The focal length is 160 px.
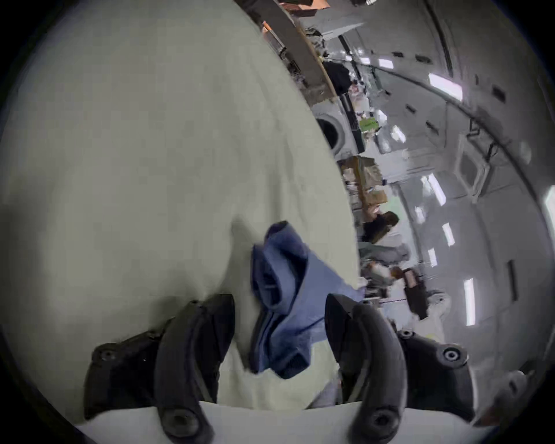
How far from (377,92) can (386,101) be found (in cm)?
65.0

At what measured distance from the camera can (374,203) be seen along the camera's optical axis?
67.04 inches

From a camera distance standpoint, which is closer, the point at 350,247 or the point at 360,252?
the point at 350,247

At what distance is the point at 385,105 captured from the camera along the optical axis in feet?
18.180

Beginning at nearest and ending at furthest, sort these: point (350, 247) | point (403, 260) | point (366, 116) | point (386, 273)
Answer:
point (350, 247) → point (366, 116) → point (403, 260) → point (386, 273)

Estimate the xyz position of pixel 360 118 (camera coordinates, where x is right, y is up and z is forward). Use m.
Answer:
(0.686, 0.867, 1.080)

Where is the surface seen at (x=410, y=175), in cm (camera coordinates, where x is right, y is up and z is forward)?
(557.0, 196.8, 524.4)

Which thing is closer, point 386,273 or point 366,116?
point 366,116

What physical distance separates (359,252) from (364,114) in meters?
1.376

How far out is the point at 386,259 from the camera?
4.851ft

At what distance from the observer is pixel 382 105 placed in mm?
5567

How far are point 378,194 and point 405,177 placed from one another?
19.209 feet

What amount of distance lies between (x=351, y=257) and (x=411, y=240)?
799.1 cm

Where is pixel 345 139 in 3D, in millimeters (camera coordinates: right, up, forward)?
(569, 698, 1202)

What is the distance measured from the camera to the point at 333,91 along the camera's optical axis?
75.6cm

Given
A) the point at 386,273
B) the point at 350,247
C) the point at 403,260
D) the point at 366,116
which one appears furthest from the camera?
the point at 386,273

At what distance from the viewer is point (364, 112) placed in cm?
108.8

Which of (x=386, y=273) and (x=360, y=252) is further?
(x=386, y=273)

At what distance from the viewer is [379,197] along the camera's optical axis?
5.491 ft

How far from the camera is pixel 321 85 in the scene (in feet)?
2.797

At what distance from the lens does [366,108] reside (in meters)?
1.103

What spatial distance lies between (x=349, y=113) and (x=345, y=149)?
340mm

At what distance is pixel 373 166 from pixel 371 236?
79.8 cm
